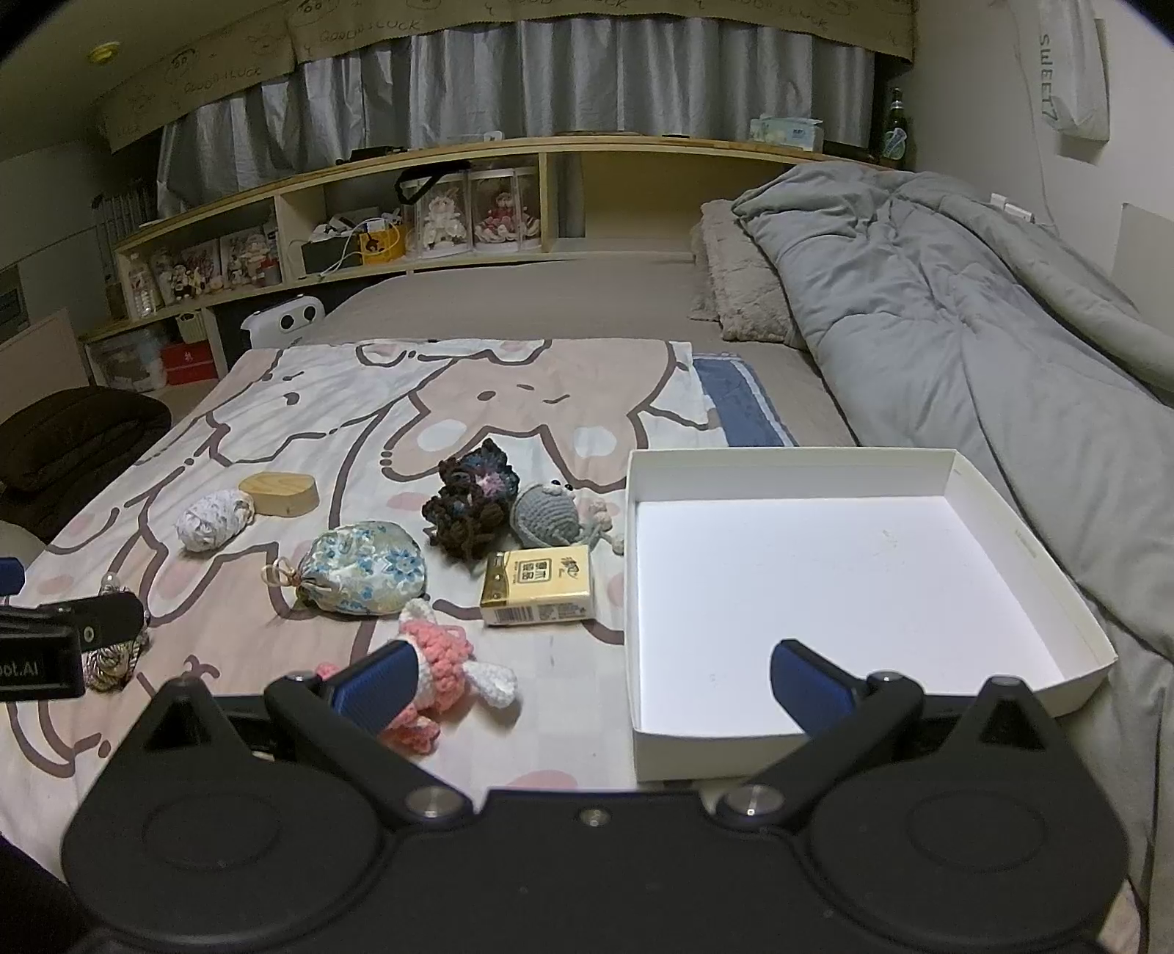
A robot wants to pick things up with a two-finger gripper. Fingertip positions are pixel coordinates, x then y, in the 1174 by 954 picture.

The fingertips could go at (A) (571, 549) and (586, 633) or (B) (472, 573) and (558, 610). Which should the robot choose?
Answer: A

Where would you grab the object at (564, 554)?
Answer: [[478, 586], [602, 595]]

